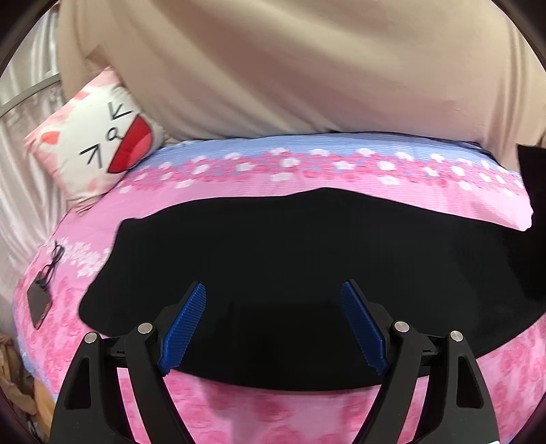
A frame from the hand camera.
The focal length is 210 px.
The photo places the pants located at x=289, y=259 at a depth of 21.7 cm.
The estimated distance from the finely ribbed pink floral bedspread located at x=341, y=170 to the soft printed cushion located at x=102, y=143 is 57.0 cm.
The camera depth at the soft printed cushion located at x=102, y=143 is 37.4 cm.
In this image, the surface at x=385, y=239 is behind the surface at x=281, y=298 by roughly 3.2 cm.
